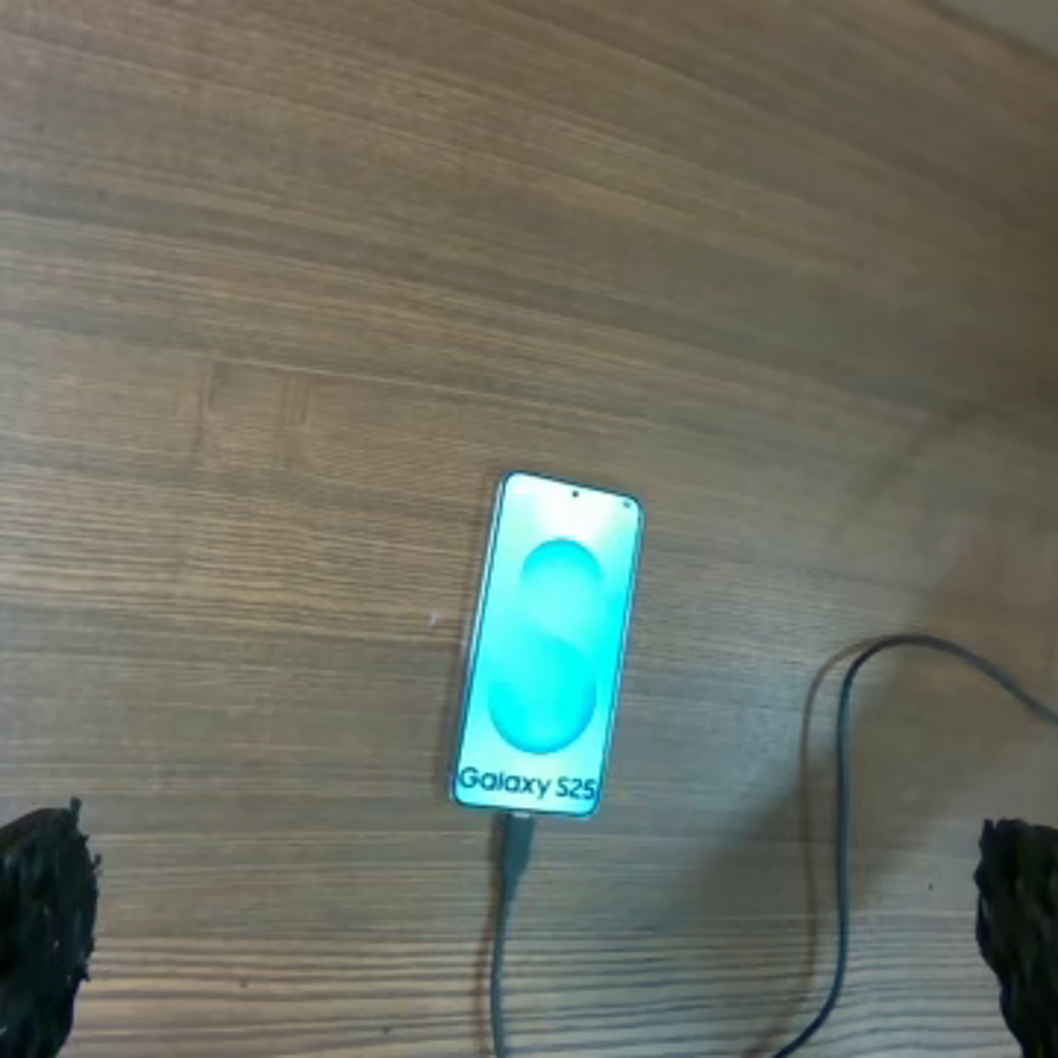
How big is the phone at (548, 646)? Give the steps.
True span ≈ 14.2 cm
Edge pixels: (521, 809), (575, 487)
Span in the image = √((575 - 521)² + (809 - 487)²) = 326 px
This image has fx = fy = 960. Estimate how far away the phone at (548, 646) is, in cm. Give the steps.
Distance = focal length · true span / span in the image = 960 · 14.2 / 326 = 41.8 cm
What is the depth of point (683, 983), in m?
0.448
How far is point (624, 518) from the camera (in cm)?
43.6
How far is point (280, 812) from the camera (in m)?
0.379
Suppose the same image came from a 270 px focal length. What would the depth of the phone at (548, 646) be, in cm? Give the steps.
Distance = focal length · true span / span in the image = 270 · 14.2 / 326 = 11.8 cm
